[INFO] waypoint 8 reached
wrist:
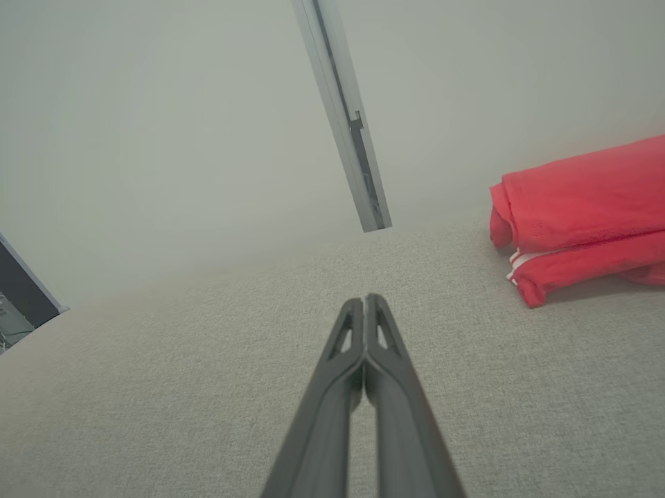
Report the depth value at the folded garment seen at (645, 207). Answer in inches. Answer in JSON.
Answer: {"value_in": 8.8}
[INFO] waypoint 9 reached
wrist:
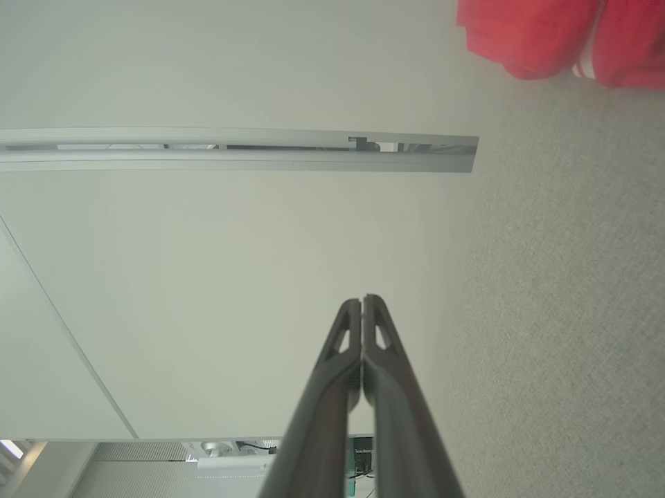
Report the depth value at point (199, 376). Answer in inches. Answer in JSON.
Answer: {"value_in": 36.7}
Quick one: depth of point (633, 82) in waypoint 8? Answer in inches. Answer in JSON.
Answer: {"value_in": 22.9}
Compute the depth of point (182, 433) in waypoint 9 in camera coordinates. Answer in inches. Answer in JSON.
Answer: {"value_in": 41.2}
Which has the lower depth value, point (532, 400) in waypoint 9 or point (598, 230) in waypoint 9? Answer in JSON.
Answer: {"value": "point (598, 230) in waypoint 9"}
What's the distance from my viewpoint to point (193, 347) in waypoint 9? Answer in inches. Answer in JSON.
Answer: {"value_in": 35.1}
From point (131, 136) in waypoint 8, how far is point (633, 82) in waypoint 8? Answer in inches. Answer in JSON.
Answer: {"value_in": 39.4}
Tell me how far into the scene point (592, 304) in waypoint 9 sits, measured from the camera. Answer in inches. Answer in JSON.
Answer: {"value_in": 6.9}
